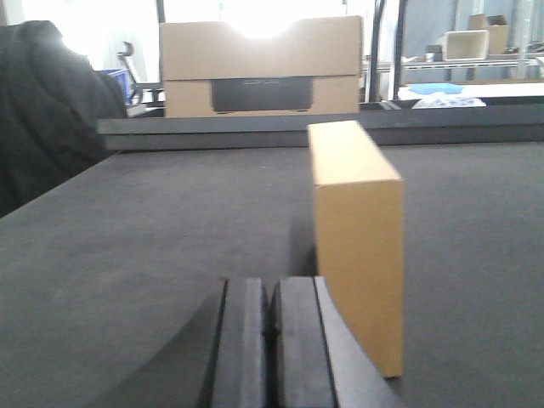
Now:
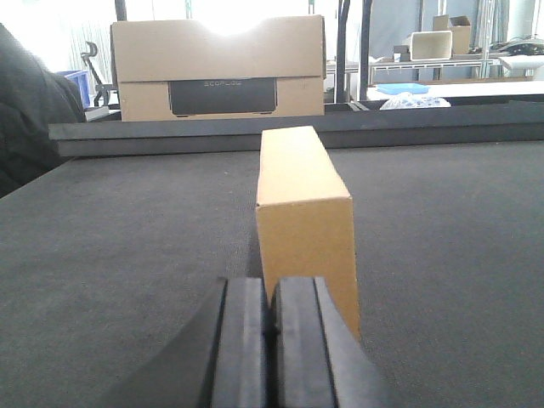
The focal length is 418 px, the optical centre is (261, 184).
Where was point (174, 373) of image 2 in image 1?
on the gripper
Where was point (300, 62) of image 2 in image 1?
[337, 60]
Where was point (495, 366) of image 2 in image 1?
out of view
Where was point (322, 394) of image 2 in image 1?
on the gripper
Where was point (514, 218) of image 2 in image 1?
out of view
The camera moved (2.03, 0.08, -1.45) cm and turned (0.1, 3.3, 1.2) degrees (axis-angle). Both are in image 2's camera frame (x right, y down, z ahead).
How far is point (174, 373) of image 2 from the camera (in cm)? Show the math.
Match in image 1: it moves with the camera, so can't triangulate
Estimated depth ~ 7.8 cm
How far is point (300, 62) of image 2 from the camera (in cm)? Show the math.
Match in image 1: (337, 60)
Lens distortion: small
Corrected for the turn = (337, 60) rotated by (-0.1, -3.3, -1.2) degrees = (310, 61)
Parallax in x = 310 - 300 = 10 px
Pixels from centre = 310 - 261 = 49 px
Depth = (focal length * move right - pixels from centre * move ahead) / parallax = (418 * 2.03 - 49 * (-1.45)) / 10 = (848.54 - (-71.05)) / 10 = 919.59 / 10 = 92.0 cm
